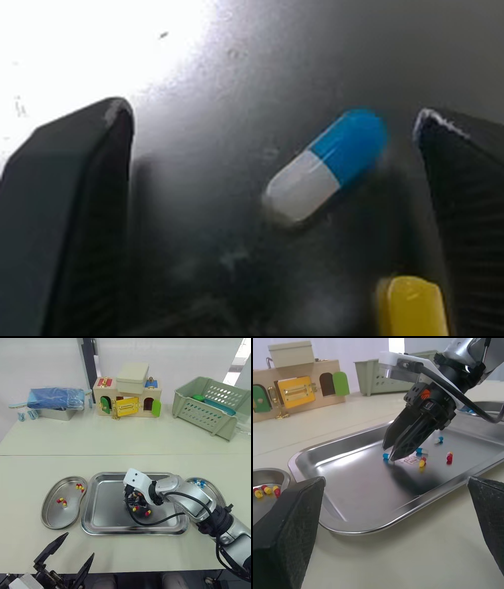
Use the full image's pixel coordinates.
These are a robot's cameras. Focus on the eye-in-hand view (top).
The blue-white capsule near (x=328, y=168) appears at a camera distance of 0.112 m.
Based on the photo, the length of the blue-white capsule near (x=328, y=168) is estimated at 0.021 m.
